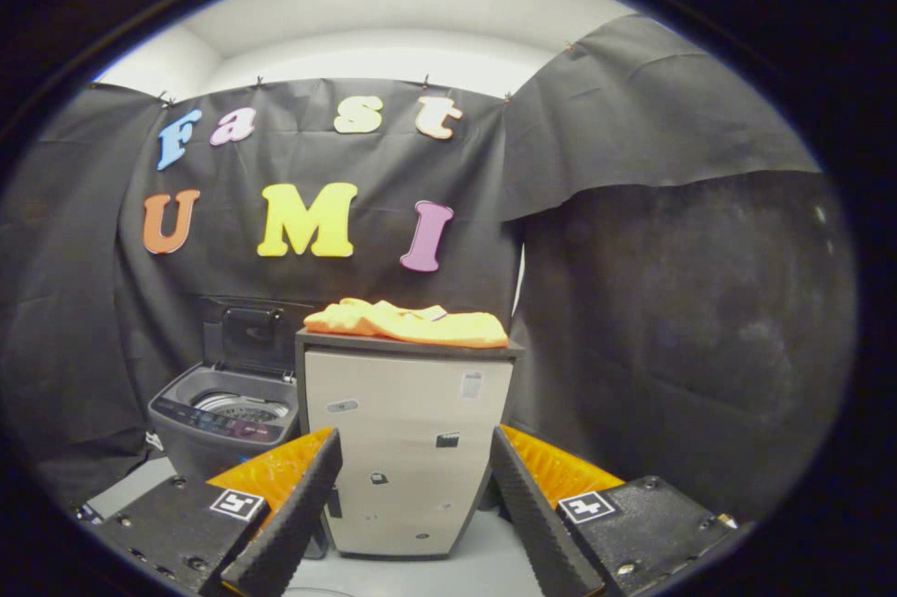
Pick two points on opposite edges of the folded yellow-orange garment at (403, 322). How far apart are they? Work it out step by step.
Physical size ≈ 34.5 cm
Edge pixels: (310, 314), (504, 331)
Size in pixels = √((504 - 310)² + (331 - 314)²) = 195 px
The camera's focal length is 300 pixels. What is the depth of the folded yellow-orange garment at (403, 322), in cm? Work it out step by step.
Distance = focal length × physical size / size in pixels = 300 × 34.5 / 195 = 53.1 cm
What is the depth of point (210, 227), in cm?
88.5
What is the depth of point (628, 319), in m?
0.56
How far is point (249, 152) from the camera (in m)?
0.86
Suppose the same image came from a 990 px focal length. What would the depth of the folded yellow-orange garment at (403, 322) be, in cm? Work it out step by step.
Distance = focal length × physical size / size in pixels = 990 × 34.5 / 195 = 175.2 cm
